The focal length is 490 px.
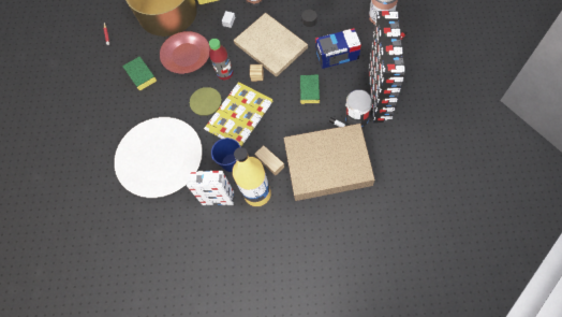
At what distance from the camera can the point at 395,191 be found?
1.366 metres

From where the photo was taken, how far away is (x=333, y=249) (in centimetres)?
132.4

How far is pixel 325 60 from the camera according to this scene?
149.4 centimetres

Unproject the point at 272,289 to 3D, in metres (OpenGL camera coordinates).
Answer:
(-0.017, -0.340, -1.302)

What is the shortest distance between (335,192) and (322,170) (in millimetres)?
79

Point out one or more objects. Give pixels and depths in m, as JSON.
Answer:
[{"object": "box", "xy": [270, 44], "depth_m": 1.557}, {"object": "sponge", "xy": [139, 73], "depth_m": 1.546}, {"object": "bottle", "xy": [220, 59], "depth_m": 1.443}]

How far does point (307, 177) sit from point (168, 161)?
0.412 m

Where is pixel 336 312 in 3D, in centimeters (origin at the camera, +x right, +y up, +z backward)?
(14.5, -39.3, -126.7)

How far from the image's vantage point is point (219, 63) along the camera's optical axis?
1462mm

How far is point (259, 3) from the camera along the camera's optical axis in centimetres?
163.2

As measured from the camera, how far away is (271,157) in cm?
140.6

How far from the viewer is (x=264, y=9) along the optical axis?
1.638 meters

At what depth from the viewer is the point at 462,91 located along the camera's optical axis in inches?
57.57

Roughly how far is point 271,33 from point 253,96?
22.9 centimetres
